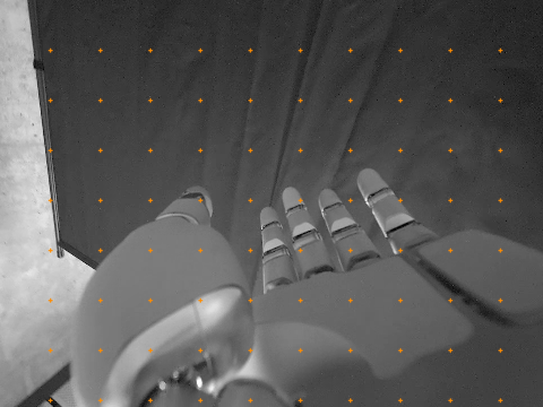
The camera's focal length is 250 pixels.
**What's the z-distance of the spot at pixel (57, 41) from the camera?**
The depth is 64.3 centimeters.

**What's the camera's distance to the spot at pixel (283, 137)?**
Looks like 47.2 centimeters.

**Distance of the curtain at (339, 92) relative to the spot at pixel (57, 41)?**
They're about 76.0 centimeters apart.

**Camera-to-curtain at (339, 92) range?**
42.8 centimeters, roughly.

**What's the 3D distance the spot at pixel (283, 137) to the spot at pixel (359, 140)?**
Straight line: 12.9 centimeters.

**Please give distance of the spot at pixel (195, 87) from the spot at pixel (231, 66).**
Around 9.0 centimeters, point to point.

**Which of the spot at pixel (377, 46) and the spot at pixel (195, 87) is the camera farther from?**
The spot at pixel (195, 87) is further away.

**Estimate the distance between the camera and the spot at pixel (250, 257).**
It's 54.8 centimeters away.

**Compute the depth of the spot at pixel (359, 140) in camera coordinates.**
About 43.4 centimeters.

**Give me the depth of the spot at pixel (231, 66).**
47.9 centimeters or so.

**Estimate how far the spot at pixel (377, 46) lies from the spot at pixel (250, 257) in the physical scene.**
They're about 41.0 centimeters apart.

